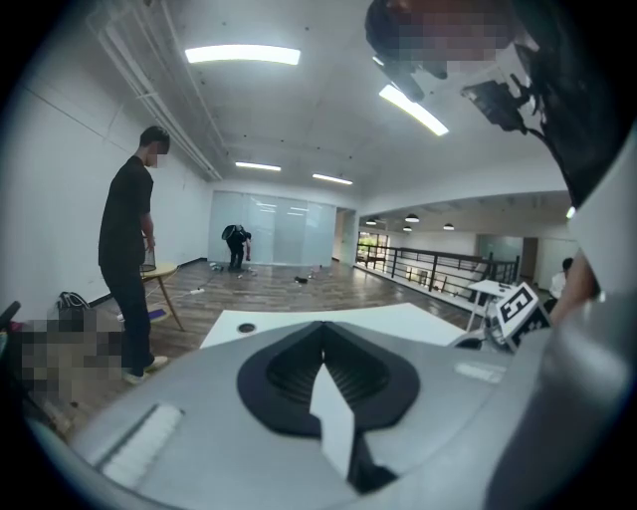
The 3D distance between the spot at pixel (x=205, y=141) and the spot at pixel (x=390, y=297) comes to 5.52 m.
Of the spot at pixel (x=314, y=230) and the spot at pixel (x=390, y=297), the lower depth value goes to the spot at pixel (x=390, y=297).
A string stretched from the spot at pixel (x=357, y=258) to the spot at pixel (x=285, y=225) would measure 2.88 m.
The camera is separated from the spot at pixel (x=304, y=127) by 2.81 m.
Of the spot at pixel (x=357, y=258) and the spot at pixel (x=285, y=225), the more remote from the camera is the spot at pixel (x=357, y=258).
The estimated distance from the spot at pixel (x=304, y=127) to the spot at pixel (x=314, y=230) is 3.00 m.
